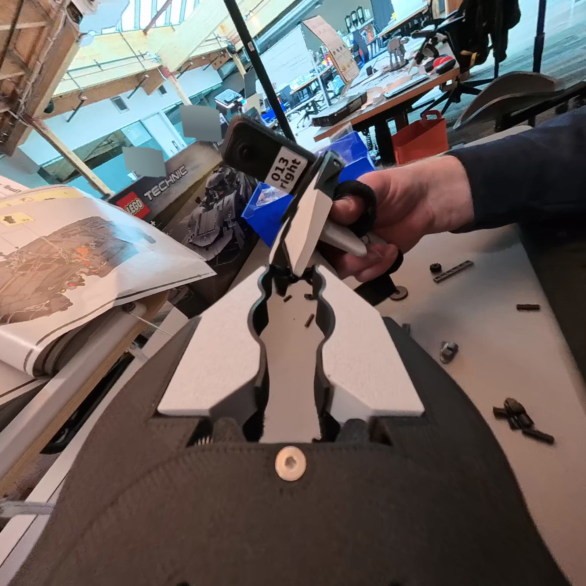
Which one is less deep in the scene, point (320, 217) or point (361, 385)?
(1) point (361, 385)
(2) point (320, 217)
(1)
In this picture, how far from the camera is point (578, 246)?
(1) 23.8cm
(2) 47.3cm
(1)
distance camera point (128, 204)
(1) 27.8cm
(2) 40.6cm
(2)
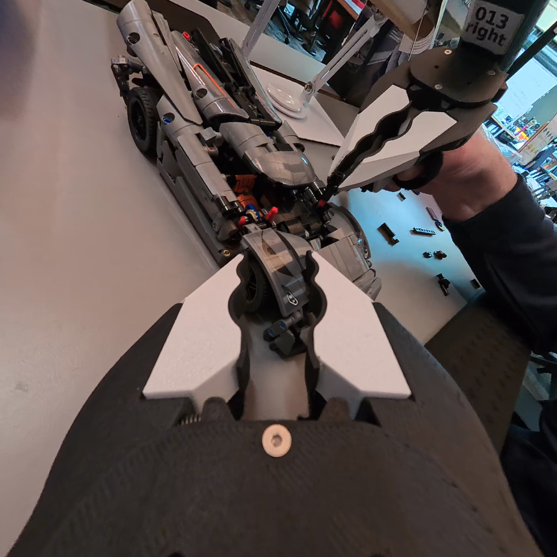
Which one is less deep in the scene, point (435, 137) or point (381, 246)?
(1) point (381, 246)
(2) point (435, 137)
(2)
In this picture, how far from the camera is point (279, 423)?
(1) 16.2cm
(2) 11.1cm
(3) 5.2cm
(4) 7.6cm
(3)
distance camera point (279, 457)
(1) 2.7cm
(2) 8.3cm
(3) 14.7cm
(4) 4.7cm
(4)
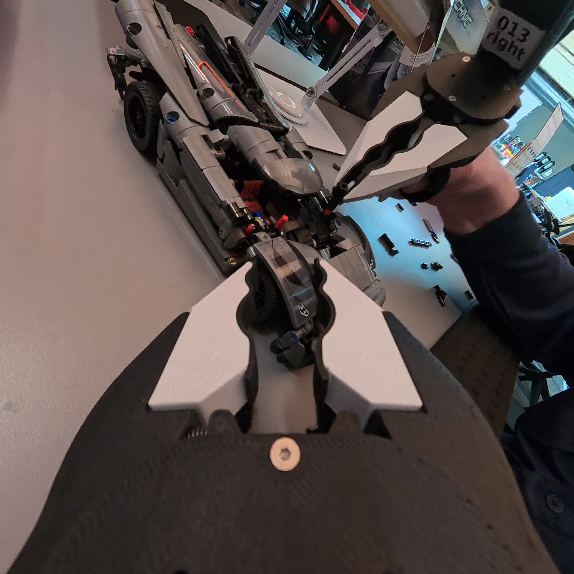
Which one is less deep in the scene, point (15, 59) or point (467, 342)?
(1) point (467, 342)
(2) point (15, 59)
(2)
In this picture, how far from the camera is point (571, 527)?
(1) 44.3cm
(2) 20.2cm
(2)
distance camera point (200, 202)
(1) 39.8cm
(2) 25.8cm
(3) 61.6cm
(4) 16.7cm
(4)
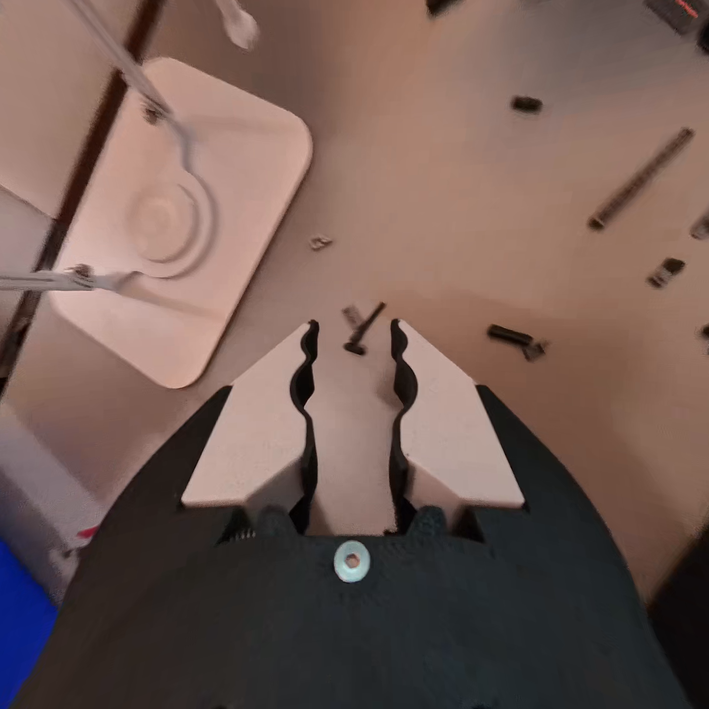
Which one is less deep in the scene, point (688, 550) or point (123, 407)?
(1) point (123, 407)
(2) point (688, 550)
(2)
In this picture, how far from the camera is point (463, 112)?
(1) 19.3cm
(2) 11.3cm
(1)
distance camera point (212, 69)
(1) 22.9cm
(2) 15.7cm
(1)
